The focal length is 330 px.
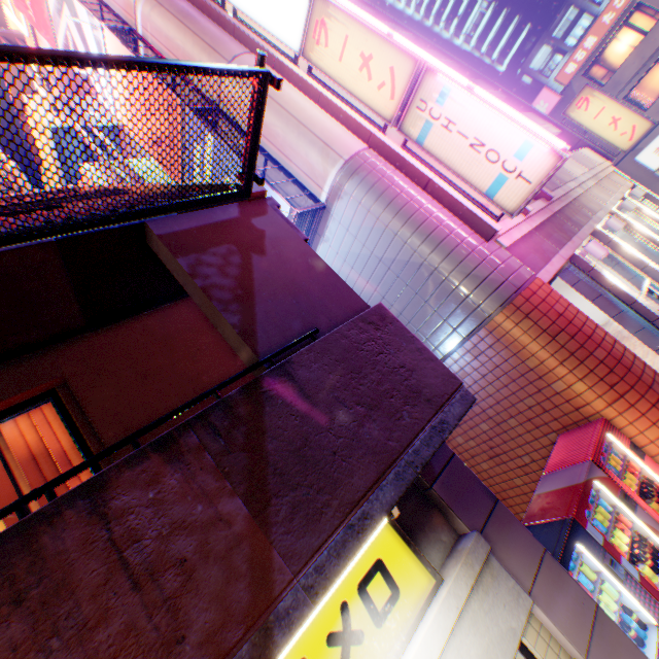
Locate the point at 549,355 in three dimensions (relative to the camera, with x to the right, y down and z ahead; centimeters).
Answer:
(394, 47, 591)

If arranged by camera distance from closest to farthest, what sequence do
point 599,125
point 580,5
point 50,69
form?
point 599,125, point 50,69, point 580,5

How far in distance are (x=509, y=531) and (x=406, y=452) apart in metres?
1.86

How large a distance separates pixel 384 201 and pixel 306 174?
7.34ft

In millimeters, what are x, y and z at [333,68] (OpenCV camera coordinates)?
(90, -6517, 8227)

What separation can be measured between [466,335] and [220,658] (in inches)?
252

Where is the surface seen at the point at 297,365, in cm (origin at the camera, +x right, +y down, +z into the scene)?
(-24, 27, 247)

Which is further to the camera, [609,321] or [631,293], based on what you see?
[609,321]

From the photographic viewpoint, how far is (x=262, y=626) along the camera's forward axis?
5.17ft

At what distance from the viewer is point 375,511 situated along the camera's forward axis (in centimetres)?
206

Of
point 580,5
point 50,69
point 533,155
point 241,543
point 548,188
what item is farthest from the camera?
point 580,5

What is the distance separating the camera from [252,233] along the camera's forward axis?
3381 mm

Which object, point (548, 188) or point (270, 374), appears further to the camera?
point (548, 188)

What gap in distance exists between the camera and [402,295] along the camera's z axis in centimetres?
749

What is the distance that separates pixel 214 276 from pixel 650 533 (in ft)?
21.5

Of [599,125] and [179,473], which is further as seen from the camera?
[599,125]

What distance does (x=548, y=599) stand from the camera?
297cm

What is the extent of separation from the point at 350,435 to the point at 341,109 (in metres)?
7.89

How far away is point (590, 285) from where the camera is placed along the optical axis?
26.3 ft

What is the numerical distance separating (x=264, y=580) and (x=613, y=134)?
68.6 ft

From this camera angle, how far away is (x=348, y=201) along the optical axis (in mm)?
7449

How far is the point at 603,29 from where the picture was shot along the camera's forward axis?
20.2 meters

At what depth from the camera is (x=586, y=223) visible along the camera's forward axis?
9.53m
